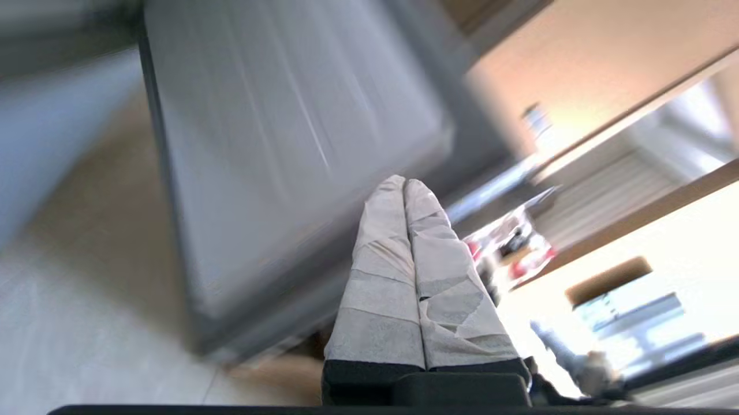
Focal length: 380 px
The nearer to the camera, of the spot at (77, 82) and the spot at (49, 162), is the spot at (77, 82).
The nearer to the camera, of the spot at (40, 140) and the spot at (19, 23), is the spot at (19, 23).
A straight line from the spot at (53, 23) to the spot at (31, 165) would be 23 centimeters long.
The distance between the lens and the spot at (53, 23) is 55 centimeters.
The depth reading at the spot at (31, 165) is 62 centimeters.
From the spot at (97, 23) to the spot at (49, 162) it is 26 centimeters.
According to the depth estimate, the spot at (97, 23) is 60 centimeters from the camera.
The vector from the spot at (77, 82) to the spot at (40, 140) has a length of 11 centimeters.
